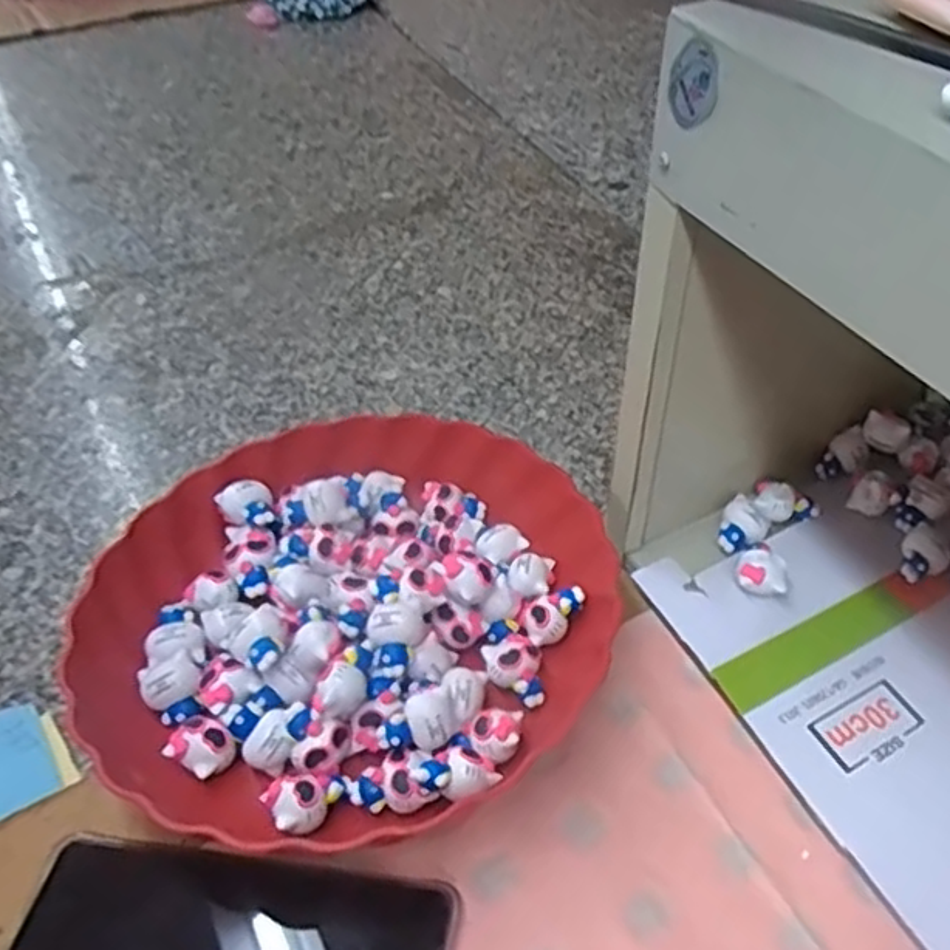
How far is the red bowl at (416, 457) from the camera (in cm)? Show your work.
Edges: (65, 622), (623, 619)
Real size ≈ 27.6 cm
Size in the image = sqrt((623 - 65)^2 + (622 - 619)^2) = 558 px
Focal length ≈ 890 px
Distance = focal length * real size / size in the image = 890 * 27.6 / 558 = 44.0 cm
